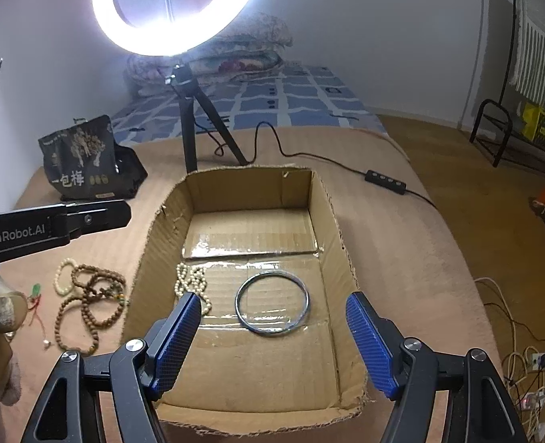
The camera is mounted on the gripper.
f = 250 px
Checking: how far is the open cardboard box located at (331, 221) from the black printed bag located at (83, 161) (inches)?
16.3
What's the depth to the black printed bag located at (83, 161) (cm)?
32.8
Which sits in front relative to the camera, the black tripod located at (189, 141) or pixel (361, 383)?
pixel (361, 383)
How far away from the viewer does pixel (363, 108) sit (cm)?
66.0
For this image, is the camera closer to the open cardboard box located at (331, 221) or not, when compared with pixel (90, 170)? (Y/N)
Y
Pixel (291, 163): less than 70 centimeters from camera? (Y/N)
Y
